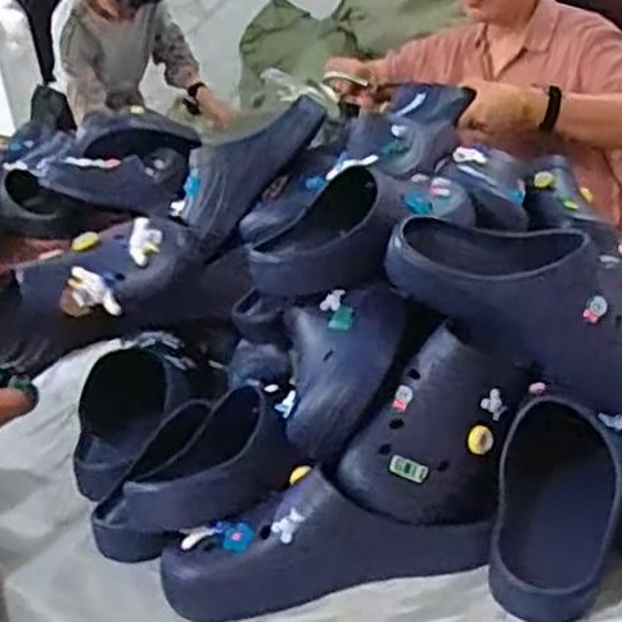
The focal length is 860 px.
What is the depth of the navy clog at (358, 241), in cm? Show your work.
Edges: (260, 293), (457, 186)
Physical span ~ 23.1 cm
Span in pixels = sqrt((457 - 260)**2 + (293 - 186)**2) = 224 px
Depth = focal length * physical span / span in pixels = 860 * 23.1 / 224 = 88.7 cm
